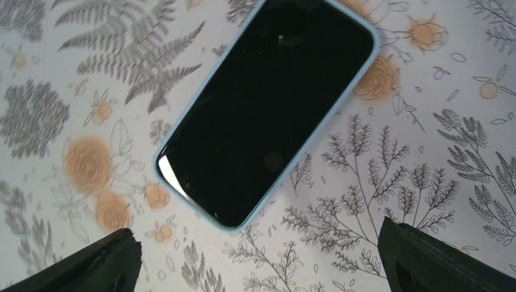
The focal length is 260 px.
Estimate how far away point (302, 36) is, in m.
0.153
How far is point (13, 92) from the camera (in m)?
0.199
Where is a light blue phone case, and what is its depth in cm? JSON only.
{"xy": [233, 230], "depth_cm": 17.2}
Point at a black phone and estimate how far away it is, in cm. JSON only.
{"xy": [300, 56], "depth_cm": 15.4}
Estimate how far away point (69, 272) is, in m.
0.064
